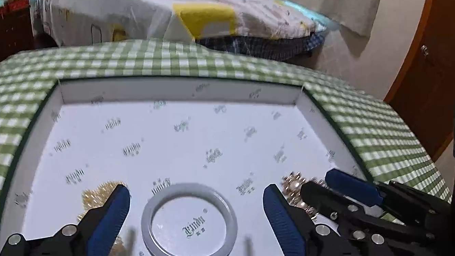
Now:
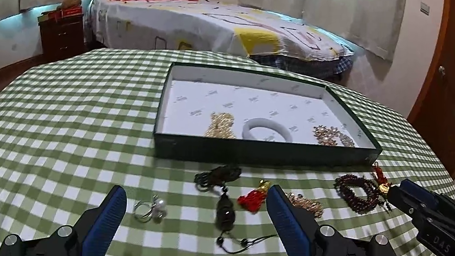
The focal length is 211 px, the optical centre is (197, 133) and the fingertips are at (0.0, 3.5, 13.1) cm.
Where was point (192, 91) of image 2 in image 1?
[83, 125]
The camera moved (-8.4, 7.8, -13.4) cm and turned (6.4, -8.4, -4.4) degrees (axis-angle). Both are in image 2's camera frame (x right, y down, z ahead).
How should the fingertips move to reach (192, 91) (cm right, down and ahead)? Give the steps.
Same point in image 1: (83, 125)
Lens distortion: too large to triangulate
Depth: about 35.0 cm
Right of the camera = (x - centre x) * depth / focal length = (192 - 197) * 35.0 / 211 = -0.8 cm
Down from the camera = (y - centre y) * depth / focal length = (91 - 133) * 35.0 / 211 = -7.0 cm
Offset = (right, down, depth) - fingertips = (-0.8, -7.0, 35.0) - (0.0, 3.5, 13.1) = (-0.8, -10.5, 21.9) cm
Is that point where the fingertips would close? no
